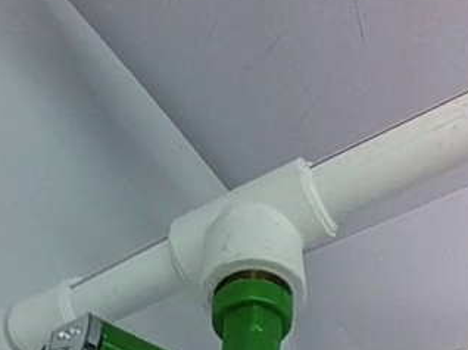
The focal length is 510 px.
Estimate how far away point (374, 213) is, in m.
0.767
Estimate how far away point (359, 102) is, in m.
0.604
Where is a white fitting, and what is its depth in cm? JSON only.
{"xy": [249, 237], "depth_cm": 17.2}
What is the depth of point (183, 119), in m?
0.630
